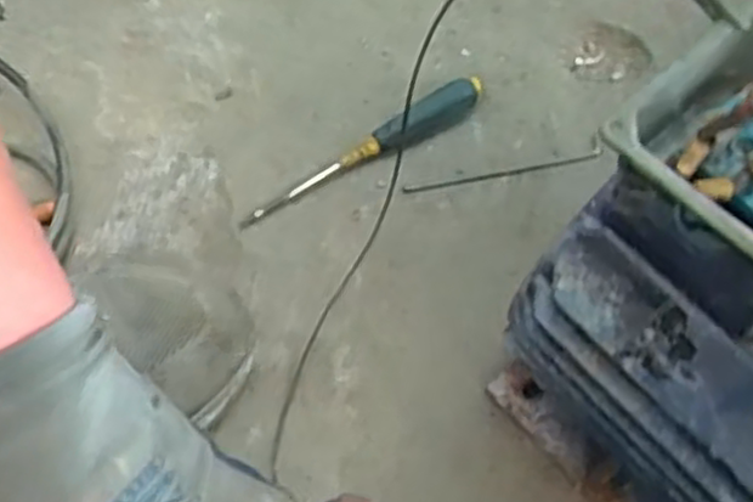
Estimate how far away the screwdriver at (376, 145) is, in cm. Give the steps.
Edge pixels: (241, 221), (481, 87)
Actual span parallel to the image plane ≈ 18.7 cm
Span in pixels = √((481 - 241)² + (221 - 87)²) = 275 px
Focal length ≈ 870 px
Distance = focal length × actual span / span in pixels = 870 × 18.7 / 275 = 59.2 cm
